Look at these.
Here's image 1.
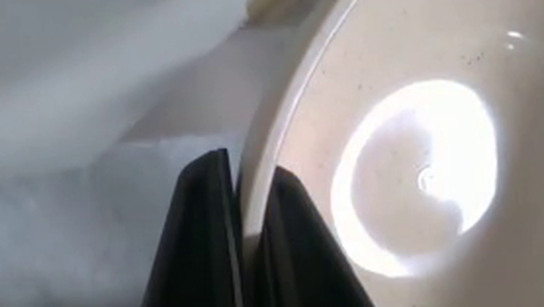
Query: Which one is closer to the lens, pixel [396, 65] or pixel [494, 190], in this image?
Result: pixel [396, 65]
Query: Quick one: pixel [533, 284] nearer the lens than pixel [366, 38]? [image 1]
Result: No
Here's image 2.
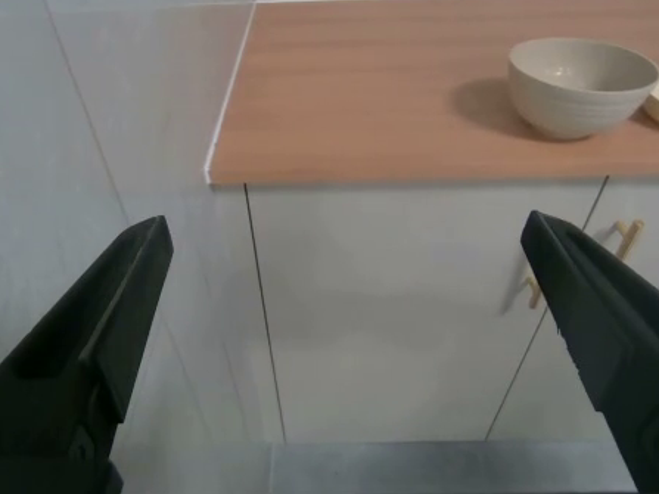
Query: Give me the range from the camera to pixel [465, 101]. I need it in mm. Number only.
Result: 586
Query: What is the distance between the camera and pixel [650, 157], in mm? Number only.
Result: 490
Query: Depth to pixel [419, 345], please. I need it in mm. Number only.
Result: 693
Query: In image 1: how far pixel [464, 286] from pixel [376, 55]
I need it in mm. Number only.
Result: 73
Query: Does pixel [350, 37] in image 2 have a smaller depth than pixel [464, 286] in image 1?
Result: No
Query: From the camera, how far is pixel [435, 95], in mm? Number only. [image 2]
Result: 600
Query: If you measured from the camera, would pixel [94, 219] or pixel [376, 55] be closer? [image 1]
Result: pixel [376, 55]
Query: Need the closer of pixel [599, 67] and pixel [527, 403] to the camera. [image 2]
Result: pixel [599, 67]
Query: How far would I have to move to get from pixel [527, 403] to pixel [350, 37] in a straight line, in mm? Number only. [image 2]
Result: 677
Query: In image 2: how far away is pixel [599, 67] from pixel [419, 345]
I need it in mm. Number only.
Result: 412
